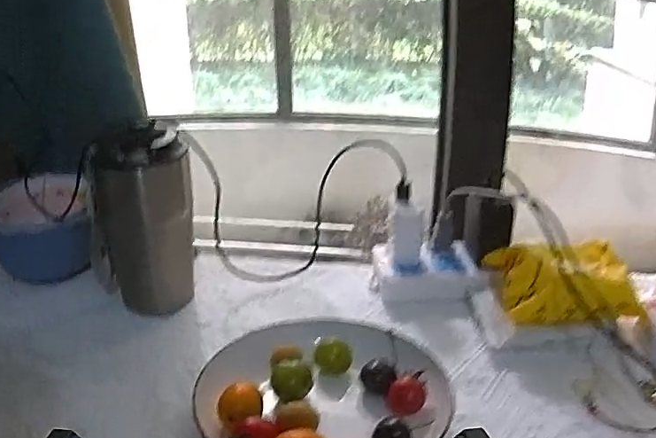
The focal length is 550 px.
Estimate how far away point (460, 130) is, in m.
0.553
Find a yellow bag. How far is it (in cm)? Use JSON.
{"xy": [566, 275], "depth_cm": 40.4}
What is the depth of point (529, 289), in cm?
42.5
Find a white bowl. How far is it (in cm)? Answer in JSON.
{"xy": [420, 368], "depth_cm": 39.2}
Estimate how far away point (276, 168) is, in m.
2.036
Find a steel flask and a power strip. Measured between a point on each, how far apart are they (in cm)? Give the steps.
Steel flask: pixel (146, 220), depth ≈ 45.7 cm
Power strip: pixel (430, 270), depth ≈ 50.7 cm
Offset across the image ≈ 26.4 cm
Depth offset = 50.7 − 45.7 = 5.0 cm
Distance = √(offset across the image² + depth offset²) = √(26.4² + 5.0²) = 26.9 cm
